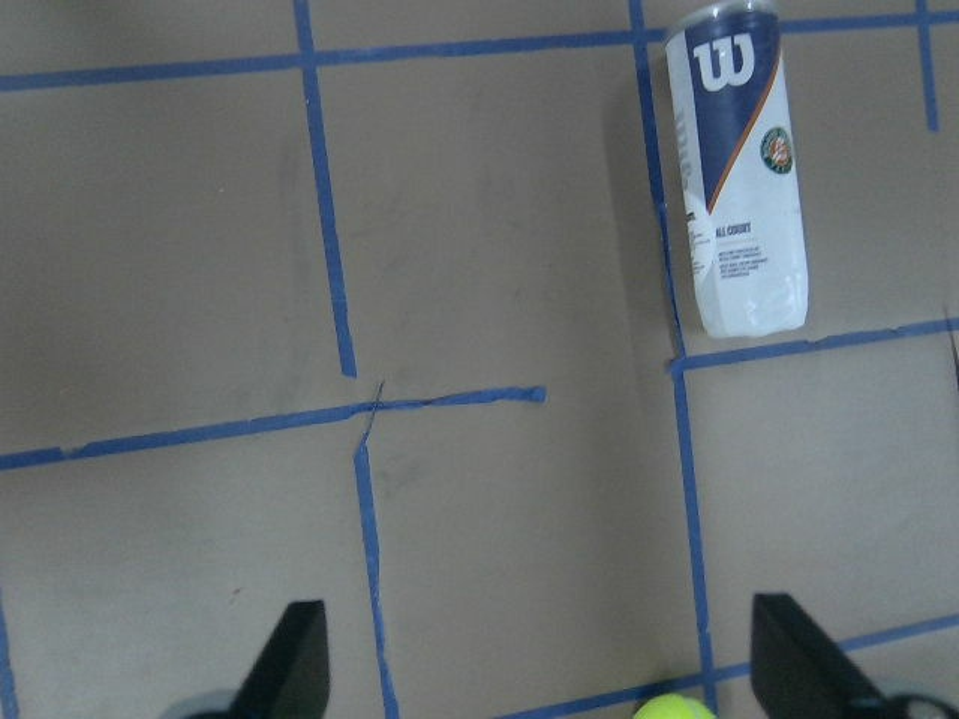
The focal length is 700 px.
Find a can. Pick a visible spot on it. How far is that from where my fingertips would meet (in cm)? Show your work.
Where the fingertips would meet: pixel (534, 612), depth ≈ 16.0 cm
Can: pixel (724, 51), depth ≈ 44.0 cm
Forward = object depth - fingertip depth = 44.0 - 16.0 = 28.0 cm
Right of the fingertips ≈ 14.2 cm
Down from the fingertips ≈ -25.5 cm
Total distance = √(forward² + right² + down²) = √(28.0² + 14.2² + (-25.5)²) = 40.4 cm
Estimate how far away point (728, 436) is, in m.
0.523
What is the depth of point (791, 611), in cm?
13.3
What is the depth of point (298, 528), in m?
0.475
